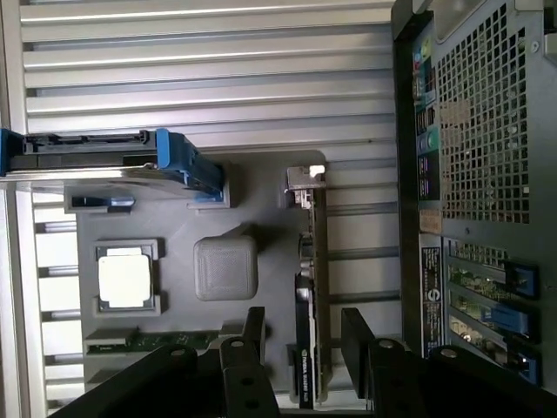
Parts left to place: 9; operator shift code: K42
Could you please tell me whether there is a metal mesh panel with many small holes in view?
Yes, on the right

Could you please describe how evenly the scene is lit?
Unevenly, with bright and dark areas

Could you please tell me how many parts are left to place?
There are 9 parts left to place.

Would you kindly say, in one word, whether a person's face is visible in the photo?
No

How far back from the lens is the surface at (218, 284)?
15.7 centimetres

